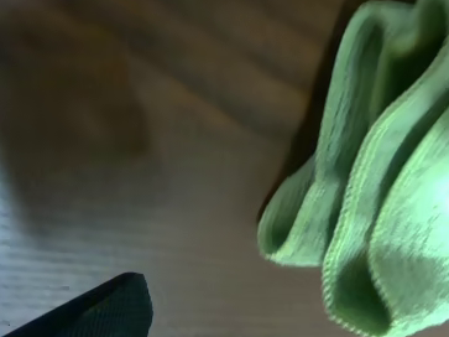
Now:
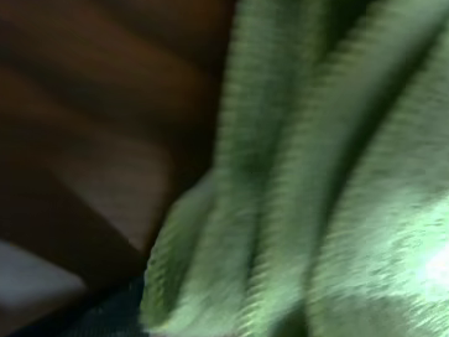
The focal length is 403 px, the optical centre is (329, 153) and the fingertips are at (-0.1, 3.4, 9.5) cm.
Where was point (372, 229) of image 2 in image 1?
[414, 205]
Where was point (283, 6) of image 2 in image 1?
[362, 65]
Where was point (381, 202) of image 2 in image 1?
[421, 188]
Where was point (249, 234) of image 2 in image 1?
[334, 202]
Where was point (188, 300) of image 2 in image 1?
[290, 240]
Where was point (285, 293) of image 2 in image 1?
[353, 242]
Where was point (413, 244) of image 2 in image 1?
[445, 220]
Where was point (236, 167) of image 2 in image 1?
[328, 159]
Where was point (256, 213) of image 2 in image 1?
[340, 189]
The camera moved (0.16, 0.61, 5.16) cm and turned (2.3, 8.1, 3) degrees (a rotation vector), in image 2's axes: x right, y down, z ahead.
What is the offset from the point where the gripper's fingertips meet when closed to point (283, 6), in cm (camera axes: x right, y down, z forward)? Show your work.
Same point in image 1: (362, 65)
Lens distortion: small
With the camera's turn undone = (362, 65) rotated by (-2.3, -8.1, -3) degrees = (301, 82)
Disparity in y = 82 - 6 = 76 px
Pixels from centre = 82 - 153 = -71 px
Depth = (focal length * move down - pixels from centre * move ahead) / disparity = (403 * 0.61 - (-71) * 5.16) / 76 = (245.83 - (-366.36)) / 76 = 612.19 / 76 = 8.1 cm
Right of the camera = (x - centre x) * depth / focal length = (283 - 329) * 8.1 / 403 = -0.9 cm
Down from the camera = (y - centre y) * depth / focal length = (6 - 153) * 8.1 / 403 = -3.0 cm
From the fingertips = (right, down, depth) - fingertips = (-0.9, -3.0, 8.1) - (-0.1, 3.4, 9.5) = (-0.8, -6.4, -1.4) cm
If I closed now, would that point be between the fingertips? no
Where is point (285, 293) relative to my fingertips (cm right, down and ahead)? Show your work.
Same point in image 1: (353, 242)
Lens distortion: small
With the camera's turn undone = (353, 242) rotated by (-2.3, -8.1, -3) degrees = (301, 259)
Disparity in y = 259 - 293 = -34 px
Pixels from centre = 259 - 153 = 106 px
Depth = (focal length * move down - pixels from centre * move ahead) / disparity = (403 * 0.61 - 106 * 5.16) / (-34) = (245.83 - 546.96) / (-34) = -301.13 / (-34) = 8.9 cm
Right of the camera = (x - centre x) * depth / focal length = (285 - 329) * 8.9 / 403 = -1.0 cm
Down from the camera = (y - centre y) * depth / focal length = (293 - 153) * 8.9 / 403 = 3.1 cm
From the fingertips = (right, down, depth) - fingertips = (-1.0, 3.1, 8.9) - (-0.1, 3.4, 9.5) = (-0.9, -0.3, -0.6) cm
If I closed now, would that point be between the fingertips? yes
